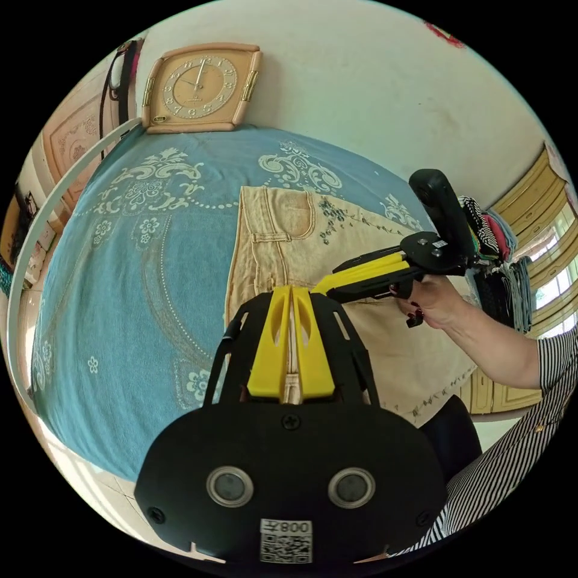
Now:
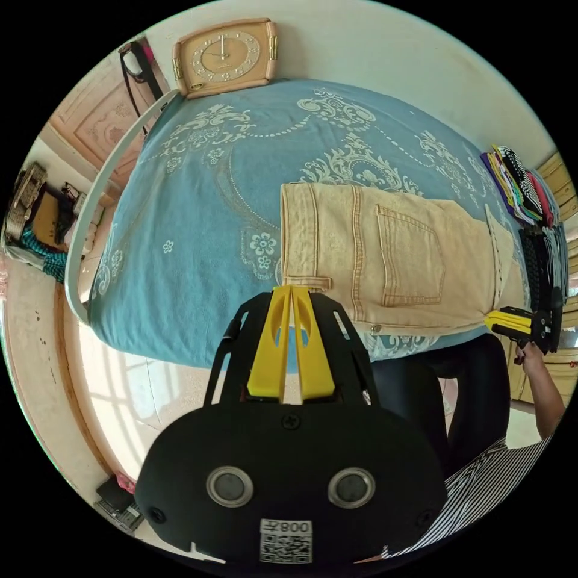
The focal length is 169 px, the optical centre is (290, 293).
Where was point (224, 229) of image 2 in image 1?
[153, 358]
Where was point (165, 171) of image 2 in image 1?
[92, 240]
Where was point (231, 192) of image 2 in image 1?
[160, 299]
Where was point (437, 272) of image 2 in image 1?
[405, 377]
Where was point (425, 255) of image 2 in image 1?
[394, 366]
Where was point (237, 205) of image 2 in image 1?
[167, 322]
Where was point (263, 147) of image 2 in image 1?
[206, 224]
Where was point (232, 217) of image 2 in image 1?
[162, 342]
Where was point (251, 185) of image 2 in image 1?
[186, 290]
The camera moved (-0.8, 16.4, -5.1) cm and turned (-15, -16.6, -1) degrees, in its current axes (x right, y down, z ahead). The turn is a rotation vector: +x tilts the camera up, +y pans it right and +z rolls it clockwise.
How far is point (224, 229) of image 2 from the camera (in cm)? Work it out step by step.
Same point in image 1: (153, 358)
Lens distortion: too large to triangulate
Depth ≈ 31.2 cm
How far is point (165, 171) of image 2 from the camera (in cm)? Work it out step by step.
Same point in image 1: (92, 240)
Lens distortion: too large to triangulate
Depth ≈ 32.6 cm
